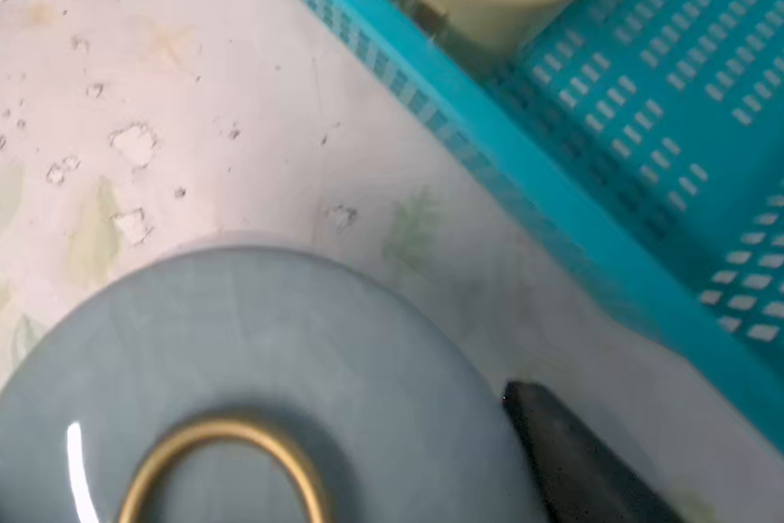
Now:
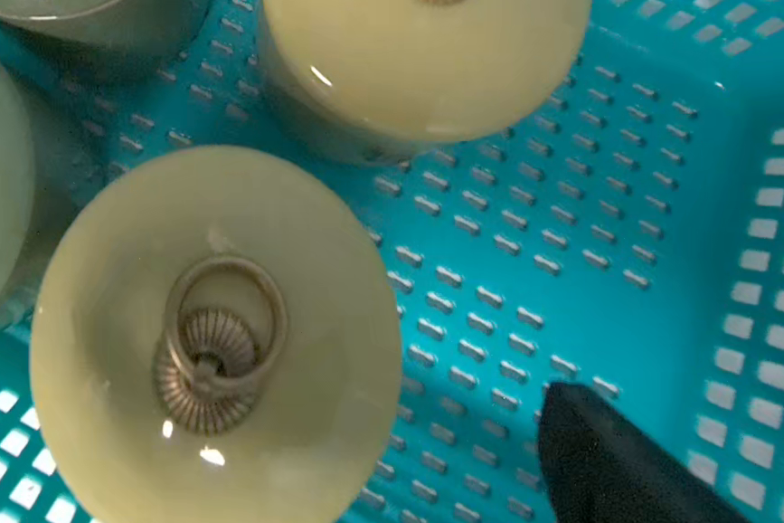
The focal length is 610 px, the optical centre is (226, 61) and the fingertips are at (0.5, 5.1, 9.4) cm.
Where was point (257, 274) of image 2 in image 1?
out of view
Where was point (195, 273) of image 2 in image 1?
out of view
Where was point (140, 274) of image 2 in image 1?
out of view
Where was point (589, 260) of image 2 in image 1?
[708, 96]
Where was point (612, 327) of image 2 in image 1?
[714, 140]
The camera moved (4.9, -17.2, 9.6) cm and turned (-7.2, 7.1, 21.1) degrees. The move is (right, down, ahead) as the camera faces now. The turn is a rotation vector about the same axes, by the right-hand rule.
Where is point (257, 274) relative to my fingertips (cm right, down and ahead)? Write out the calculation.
Same point in image 1: out of view, so can't triangulate
Depth by eye ~ 12.2 cm
Right of the camera ~ 0.6 cm
Down from the camera ~ 4.0 cm
From the fingertips = (right, down, depth) - fingertips = (0.6, 4.0, 12.2) - (0.5, 5.1, 9.4) = (0.1, -1.1, 2.8) cm
Between the fingers? no
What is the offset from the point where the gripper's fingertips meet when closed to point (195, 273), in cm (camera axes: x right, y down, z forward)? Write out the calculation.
Same point in image 1: out of view, so can't triangulate
Depth by eye ~ 12.1 cm
Right of the camera ~ -0.6 cm
Down from the camera ~ 3.9 cm
From the fingertips = (right, down, depth) - fingertips = (-0.6, 3.9, 12.1) - (0.5, 5.1, 9.4) = (-1.1, -1.2, 2.7) cm
Between the fingers? no
